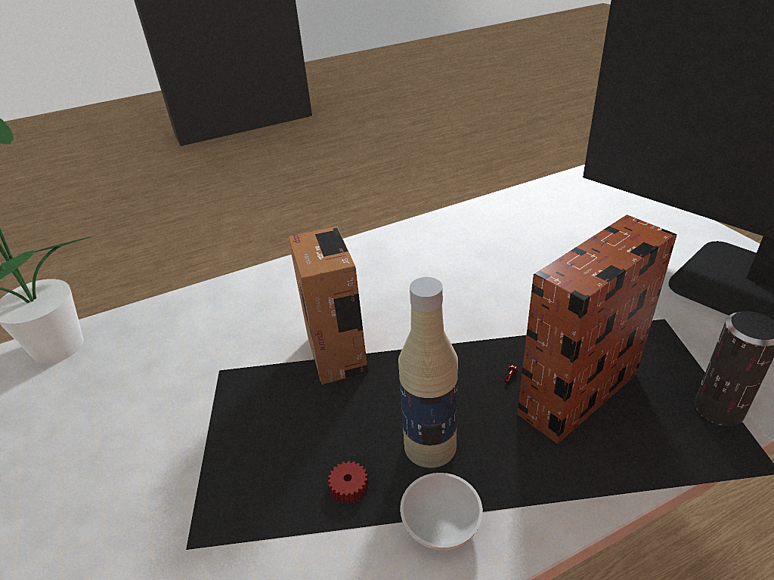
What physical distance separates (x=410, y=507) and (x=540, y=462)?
0.16 m

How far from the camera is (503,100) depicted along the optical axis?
3.87 metres

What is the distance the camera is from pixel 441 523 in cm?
58.0

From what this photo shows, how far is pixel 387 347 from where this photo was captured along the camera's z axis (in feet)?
2.62

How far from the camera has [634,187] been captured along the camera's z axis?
0.91 metres

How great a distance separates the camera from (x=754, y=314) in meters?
0.61

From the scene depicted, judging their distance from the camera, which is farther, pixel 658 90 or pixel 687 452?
pixel 658 90

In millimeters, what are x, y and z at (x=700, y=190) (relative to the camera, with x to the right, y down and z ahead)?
(455, -144, 832)

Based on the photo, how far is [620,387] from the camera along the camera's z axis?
70.8 centimetres

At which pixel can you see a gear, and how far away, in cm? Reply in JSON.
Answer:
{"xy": [348, 482], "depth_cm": 61.1}

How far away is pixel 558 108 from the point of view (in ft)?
12.15

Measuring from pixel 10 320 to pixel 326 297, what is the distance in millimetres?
435

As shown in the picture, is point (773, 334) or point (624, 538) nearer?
point (773, 334)

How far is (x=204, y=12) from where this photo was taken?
3.26 metres

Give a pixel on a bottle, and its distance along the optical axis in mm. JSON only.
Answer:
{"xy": [428, 380], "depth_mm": 553}

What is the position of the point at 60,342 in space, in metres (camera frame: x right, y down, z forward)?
(-0.455, 0.073, 0.799)

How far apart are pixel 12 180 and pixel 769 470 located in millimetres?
3856

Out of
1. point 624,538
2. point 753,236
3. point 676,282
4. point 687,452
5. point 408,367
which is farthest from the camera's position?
point 753,236

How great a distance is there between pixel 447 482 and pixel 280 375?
279mm
